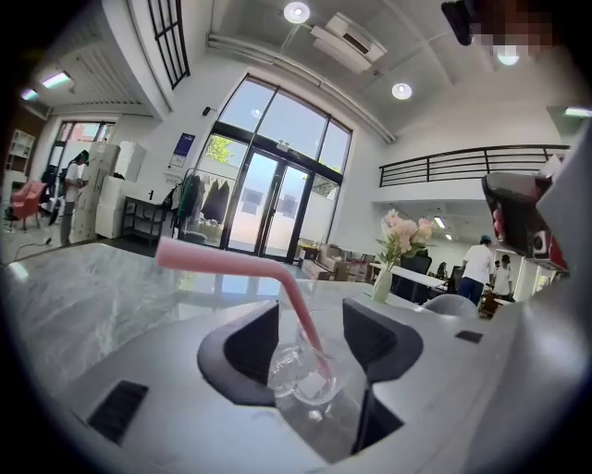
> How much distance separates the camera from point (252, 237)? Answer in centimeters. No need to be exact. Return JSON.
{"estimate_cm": 337}
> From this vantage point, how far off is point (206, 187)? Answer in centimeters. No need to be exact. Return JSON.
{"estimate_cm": 255}
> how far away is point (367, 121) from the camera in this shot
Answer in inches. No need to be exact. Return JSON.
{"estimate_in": 146}
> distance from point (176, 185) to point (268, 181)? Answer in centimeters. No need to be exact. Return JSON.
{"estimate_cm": 209}
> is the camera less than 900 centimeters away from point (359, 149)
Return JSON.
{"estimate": true}
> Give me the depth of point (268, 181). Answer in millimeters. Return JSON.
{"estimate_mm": 3384}
